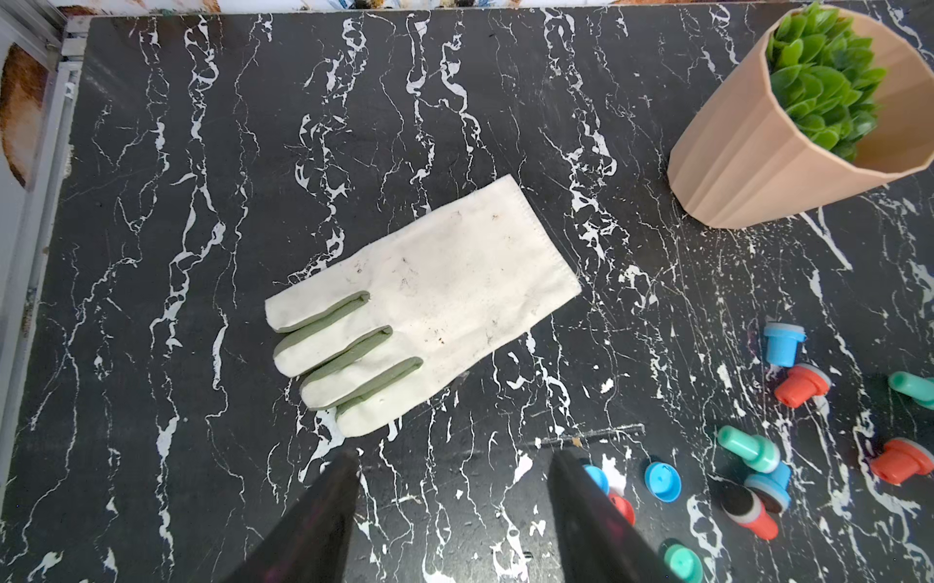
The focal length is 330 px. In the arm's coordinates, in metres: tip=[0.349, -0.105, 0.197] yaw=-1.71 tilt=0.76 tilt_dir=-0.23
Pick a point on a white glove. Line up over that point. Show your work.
White glove: pixel (397, 318)
Going straight down, the gripper lands at: (437, 416)
Error right in the image: about -0.036 m
Error up in the image: about 0.074 m
Image right, in the arm's axes = (cos(yaw), sin(yaw)) = (cos(-1.71), sin(-1.71)) = (-0.139, -0.990)
Image up, in the arm's axes = (-sin(yaw), cos(yaw)) = (0.990, -0.139)
Move = error right * image right + error up * image up = -0.036 * (-0.139, -0.990) + 0.074 * (0.990, -0.139) = (0.078, 0.025) m
Target = tip + move = (0.349, -0.105) + (0.078, 0.025) = (0.427, -0.080) m
Distance to move = sqrt(0.078^2 + 0.025^2) = 0.082 m
Lined up before moving (within 0.02 m)? 0.082 >= 0.02, so no
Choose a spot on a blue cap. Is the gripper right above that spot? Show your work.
Blue cap: pixel (663, 480)
Going straight down, the gripper lands at: (437, 416)
Error right in the image: about 0.188 m
Error up in the image: about -0.049 m
Image right, in the arm's axes = (cos(yaw), sin(yaw)) = (cos(-1.71), sin(-1.71)) = (-0.139, -0.990)
Image up, in the arm's axes = (-sin(yaw), cos(yaw)) = (0.990, -0.139)
Move = error right * image right + error up * image up = 0.188 * (-0.139, -0.990) + (-0.049) * (0.990, -0.139) = (-0.075, -0.179) m
Target = tip + move = (0.349, -0.105) + (-0.075, -0.179) = (0.274, -0.284) m
Distance to move = sqrt((-0.075)^2 + (-0.179)^2) = 0.194 m
Lined up (within 0.02 m)? 0.194 >= 0.02, so no
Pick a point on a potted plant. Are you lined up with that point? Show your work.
Potted plant: pixel (763, 162)
Going straight down, the gripper lands at: (437, 416)
Error right in the image: about 0.236 m
Error up in the image: about 0.169 m
Image right, in the arm's axes = (cos(yaw), sin(yaw)) = (cos(-1.71), sin(-1.71)) = (-0.139, -0.990)
Image up, in the arm's axes = (-sin(yaw), cos(yaw)) = (0.990, -0.139)
Move = error right * image right + error up * image up = 0.236 * (-0.139, -0.990) + 0.169 * (0.990, -0.139) = (0.135, -0.257) m
Target = tip + move = (0.349, -0.105) + (0.135, -0.257) = (0.484, -0.362) m
Distance to move = sqrt(0.135^2 + (-0.257)^2) = 0.290 m
Lined up (within 0.02 m)? 0.290 >= 0.02, so no
